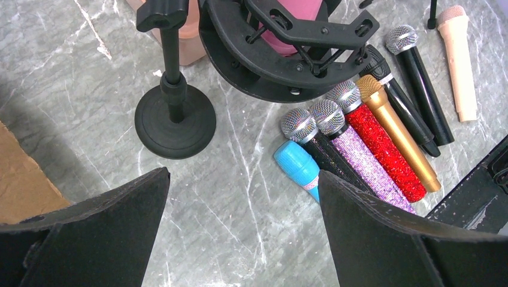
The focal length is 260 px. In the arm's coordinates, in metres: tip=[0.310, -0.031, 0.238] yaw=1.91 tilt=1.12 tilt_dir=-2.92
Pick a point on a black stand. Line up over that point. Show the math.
Black stand: at (175, 113)
Spot straight below the gripper: (210, 191)
Gap right in the picture: about -0.053 m
Gap up in the picture: about 0.090 m
Picture right, in the arm's axes = (cos(yaw), sin(yaw)) = (cos(1.91), sin(1.91)) = (-0.333, 0.943)
Picture up, in the arm's axes = (-sin(yaw), cos(yaw)) = (-0.943, -0.333)
Move = gap right * picture right + gap up * picture up = -0.053 * (-0.333, 0.943) + 0.090 * (-0.943, -0.333) = (-0.067, -0.080) m
Goal = tip + move = (0.310, -0.031) + (-0.067, -0.080) = (0.243, -0.111) m
Distance to move = sqrt((-0.067)^2 + (-0.080)^2) = 0.104 m
Lined up before the move (within 0.02 m)? 0.104 >= 0.02, so no
